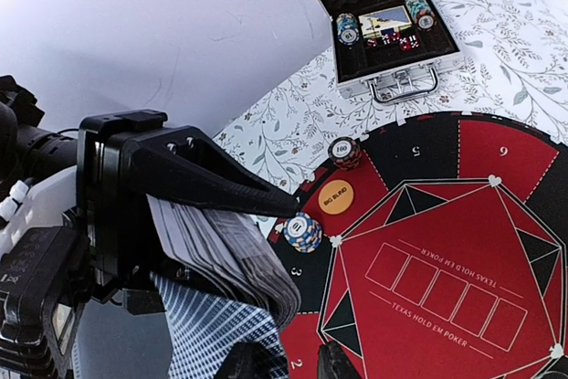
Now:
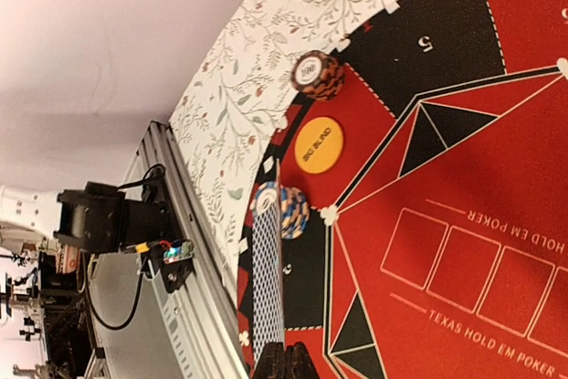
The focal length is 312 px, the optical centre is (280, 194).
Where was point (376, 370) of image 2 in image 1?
[354, 341]
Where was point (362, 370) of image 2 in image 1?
[343, 341]
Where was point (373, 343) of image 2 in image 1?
[354, 323]
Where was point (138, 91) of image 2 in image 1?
[181, 115]
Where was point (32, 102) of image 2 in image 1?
[93, 90]
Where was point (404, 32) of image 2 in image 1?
[405, 140]
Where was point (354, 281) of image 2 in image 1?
[347, 283]
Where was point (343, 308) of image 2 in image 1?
[336, 299]
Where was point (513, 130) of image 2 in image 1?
[455, 209]
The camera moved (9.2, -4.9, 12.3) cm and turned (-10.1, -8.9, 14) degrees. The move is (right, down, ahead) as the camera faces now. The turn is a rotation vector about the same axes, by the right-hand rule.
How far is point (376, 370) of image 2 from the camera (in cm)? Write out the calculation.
Same point in image 1: (354, 341)
Lens distortion: too large to triangulate
Depth: about 19.1 cm
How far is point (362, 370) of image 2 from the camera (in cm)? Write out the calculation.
Same point in image 1: (343, 341)
Lens distortion: too large to triangulate
Depth: about 19.9 cm
